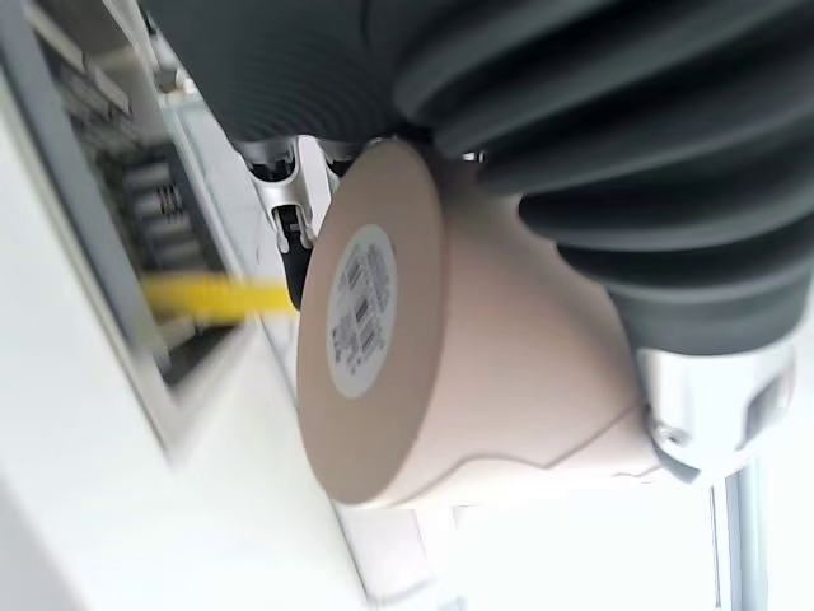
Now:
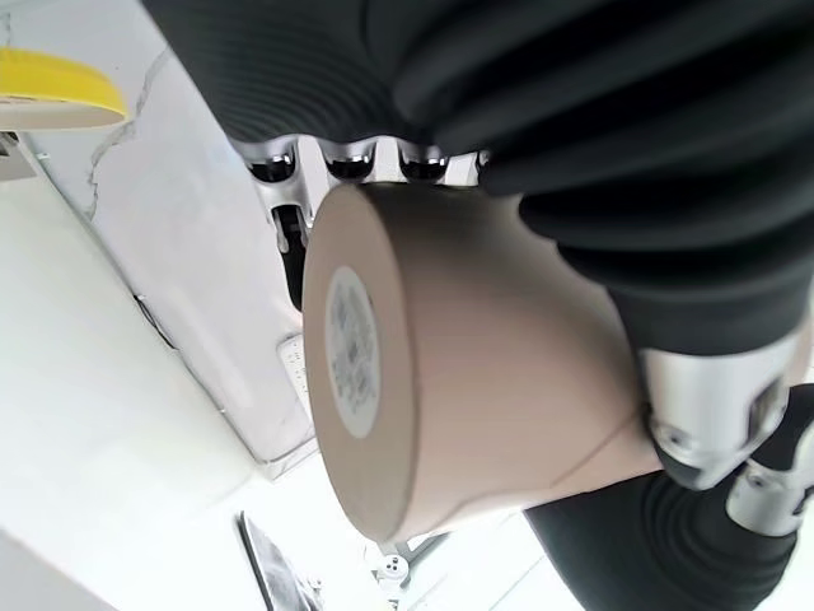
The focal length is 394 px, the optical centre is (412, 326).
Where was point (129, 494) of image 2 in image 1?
out of view
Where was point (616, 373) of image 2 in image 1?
moved
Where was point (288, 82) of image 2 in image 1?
on the gripper
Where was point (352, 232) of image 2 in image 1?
moved
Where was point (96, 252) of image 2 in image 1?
[282, 390]
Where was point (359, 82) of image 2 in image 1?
on the gripper
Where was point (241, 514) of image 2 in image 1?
out of view
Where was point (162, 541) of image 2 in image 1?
out of view
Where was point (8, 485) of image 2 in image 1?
out of view
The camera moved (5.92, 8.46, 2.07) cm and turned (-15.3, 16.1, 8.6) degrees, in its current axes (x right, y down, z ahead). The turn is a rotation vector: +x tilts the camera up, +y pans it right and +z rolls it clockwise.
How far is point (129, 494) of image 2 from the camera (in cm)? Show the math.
In image 1: out of view, so can't triangulate
Depth by eye ≈ 24.6 cm
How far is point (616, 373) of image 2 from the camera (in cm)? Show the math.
In image 1: it moved, so can't triangulate
Depth by eye ≈ 8.8 cm
